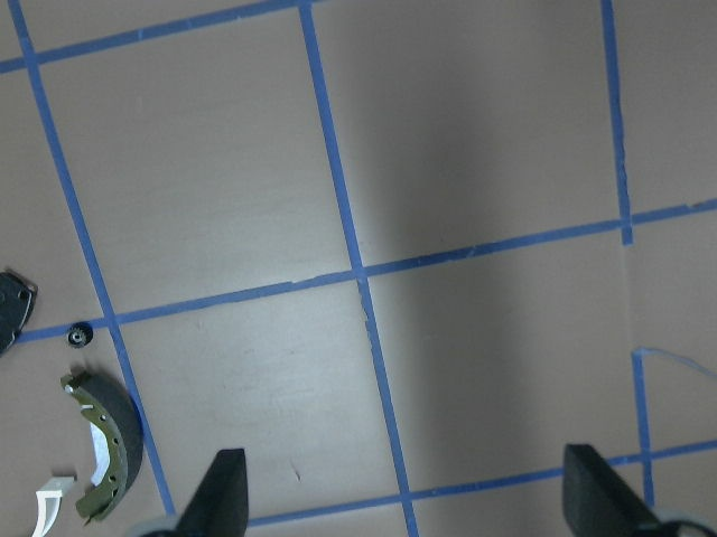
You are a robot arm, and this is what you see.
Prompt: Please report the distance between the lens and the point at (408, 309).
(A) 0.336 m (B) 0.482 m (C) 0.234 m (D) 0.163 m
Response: B

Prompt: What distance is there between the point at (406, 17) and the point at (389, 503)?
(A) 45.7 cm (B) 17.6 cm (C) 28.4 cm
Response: A

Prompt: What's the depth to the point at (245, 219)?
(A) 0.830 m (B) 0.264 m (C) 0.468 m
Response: C

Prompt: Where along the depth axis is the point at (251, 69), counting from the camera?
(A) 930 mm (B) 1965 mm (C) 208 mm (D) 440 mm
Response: D

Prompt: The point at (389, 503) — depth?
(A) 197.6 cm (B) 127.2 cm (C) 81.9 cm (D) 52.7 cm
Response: D

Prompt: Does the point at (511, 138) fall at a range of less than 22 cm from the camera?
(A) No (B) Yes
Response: A

